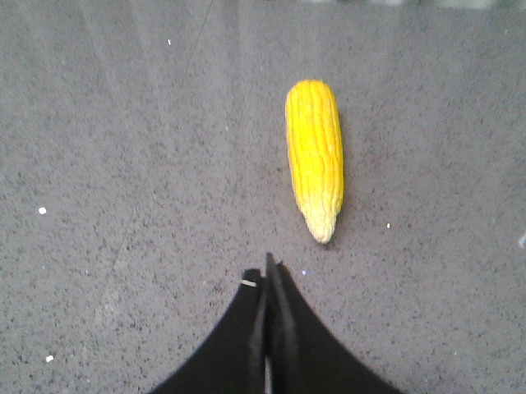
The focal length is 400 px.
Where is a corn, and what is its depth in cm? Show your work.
Location: (311, 110)
Endpoints: (289, 163), (342, 159)
Size in the image = sqrt((342 - 289)^2 + (163 - 159)^2) = 53 px
Physical size ≈ 4.5 cm
Distance from the camera = focal length * physical size / size in the image = 400 * 4.5 / 53 = 34.0 cm
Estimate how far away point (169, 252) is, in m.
0.325
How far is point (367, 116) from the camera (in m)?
0.438
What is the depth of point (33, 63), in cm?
49.5
